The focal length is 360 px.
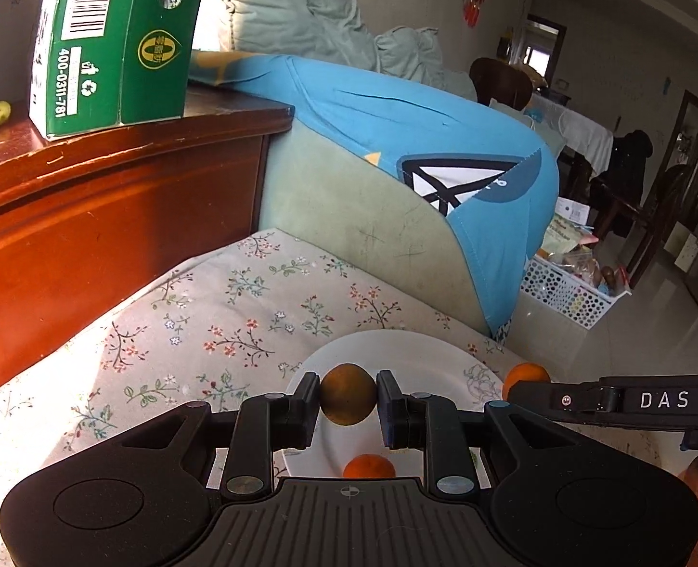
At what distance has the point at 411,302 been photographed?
14.92 inches

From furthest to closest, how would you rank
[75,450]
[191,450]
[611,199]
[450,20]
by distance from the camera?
[611,199] → [450,20] → [75,450] → [191,450]

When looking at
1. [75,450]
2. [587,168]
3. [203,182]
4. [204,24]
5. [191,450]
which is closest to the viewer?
[191,450]

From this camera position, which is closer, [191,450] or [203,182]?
[191,450]

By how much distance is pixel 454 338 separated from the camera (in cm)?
35.1

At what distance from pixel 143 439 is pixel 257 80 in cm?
42.7

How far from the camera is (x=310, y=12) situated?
24.45 inches

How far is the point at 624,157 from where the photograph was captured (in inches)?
69.89

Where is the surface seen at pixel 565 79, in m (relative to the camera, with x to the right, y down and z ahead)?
(2.616, -2.504, 3.272)

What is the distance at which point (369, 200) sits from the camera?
375mm

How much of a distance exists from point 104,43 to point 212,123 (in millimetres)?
134

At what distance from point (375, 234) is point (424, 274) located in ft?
0.22

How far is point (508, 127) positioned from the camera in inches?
11.25

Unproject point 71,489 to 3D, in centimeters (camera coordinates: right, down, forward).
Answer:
(-5.5, 4.0, 4.6)

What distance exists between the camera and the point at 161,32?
182 millimetres

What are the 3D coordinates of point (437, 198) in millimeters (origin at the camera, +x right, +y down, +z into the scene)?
(85, -82, 331)

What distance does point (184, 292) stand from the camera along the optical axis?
32.3cm

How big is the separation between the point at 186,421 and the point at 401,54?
107.9cm

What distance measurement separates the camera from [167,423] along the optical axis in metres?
0.08

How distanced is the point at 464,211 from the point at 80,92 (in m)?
0.33

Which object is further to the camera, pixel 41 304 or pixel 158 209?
pixel 158 209

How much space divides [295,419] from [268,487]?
42 millimetres
